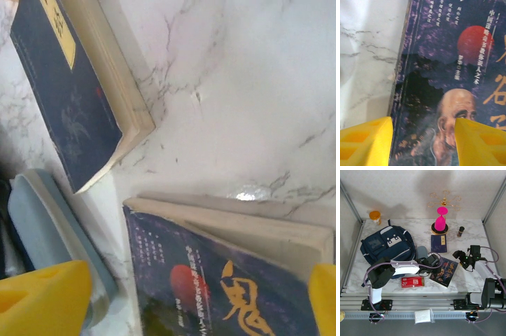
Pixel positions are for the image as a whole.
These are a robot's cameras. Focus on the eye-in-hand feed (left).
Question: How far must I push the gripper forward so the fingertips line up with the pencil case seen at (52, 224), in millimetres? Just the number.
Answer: 147

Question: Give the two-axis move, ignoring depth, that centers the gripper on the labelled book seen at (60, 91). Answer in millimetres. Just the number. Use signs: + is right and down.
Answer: (-124, -34)

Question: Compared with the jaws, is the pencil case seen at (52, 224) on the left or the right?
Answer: left

